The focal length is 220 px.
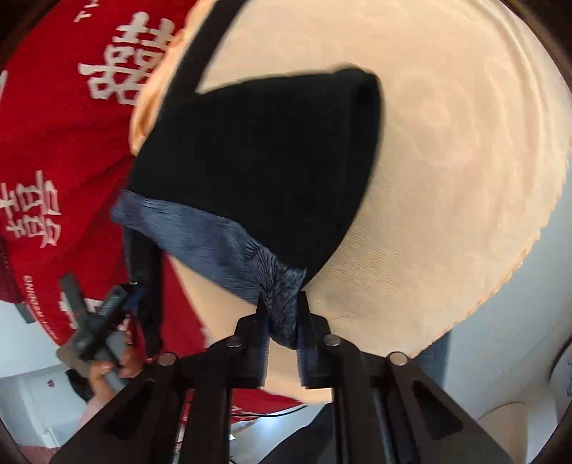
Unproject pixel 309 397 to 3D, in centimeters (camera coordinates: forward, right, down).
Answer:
(16.6, 2.6, 14.4)

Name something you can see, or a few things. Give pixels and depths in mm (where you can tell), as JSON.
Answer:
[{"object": "red blanket", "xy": [54, 125]}, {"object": "patterned band", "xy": [222, 243]}, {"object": "pants", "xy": [268, 161], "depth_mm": 119}, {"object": "cream cover", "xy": [447, 178]}]

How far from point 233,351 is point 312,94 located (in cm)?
12.6

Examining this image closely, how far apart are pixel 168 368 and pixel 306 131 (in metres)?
0.12

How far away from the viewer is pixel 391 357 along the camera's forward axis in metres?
0.06

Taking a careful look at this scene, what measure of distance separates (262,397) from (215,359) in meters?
0.24

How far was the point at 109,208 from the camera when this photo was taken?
38.4 centimetres

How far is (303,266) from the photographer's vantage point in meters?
0.12

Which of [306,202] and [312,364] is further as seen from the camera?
[306,202]

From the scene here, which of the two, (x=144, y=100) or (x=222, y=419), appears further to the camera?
(x=144, y=100)

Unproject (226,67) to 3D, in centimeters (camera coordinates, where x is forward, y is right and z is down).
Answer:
(15.8, -5.2, -16.9)

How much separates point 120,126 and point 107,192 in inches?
5.72

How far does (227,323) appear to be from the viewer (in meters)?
0.20

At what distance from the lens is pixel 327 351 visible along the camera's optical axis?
71 millimetres

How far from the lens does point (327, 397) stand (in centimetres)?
15.7

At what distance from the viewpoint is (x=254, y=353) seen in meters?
0.07

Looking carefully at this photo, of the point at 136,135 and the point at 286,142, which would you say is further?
the point at 136,135

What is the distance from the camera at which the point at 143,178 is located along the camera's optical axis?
152 mm
